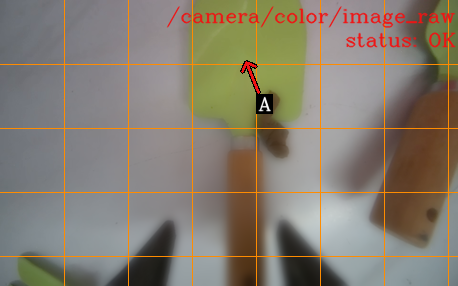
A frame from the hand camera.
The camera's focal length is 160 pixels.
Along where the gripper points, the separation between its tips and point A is four centimetres.
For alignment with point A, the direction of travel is right.
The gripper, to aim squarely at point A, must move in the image up.
